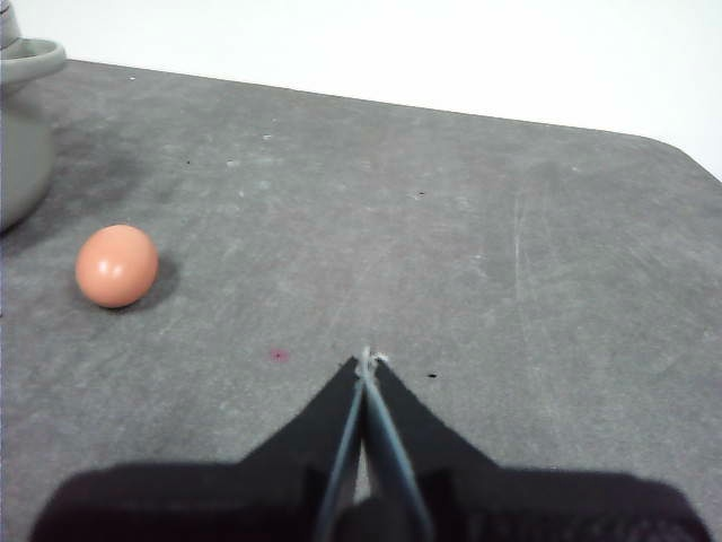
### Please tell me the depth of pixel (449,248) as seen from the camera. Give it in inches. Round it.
Around 16 in.

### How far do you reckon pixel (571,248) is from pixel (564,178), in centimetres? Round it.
Around 16 cm.

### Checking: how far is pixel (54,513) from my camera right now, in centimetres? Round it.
Around 5 cm.

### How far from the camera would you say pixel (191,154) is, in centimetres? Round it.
Around 49 cm.

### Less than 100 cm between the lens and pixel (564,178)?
Yes.

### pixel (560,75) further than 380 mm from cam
Yes.

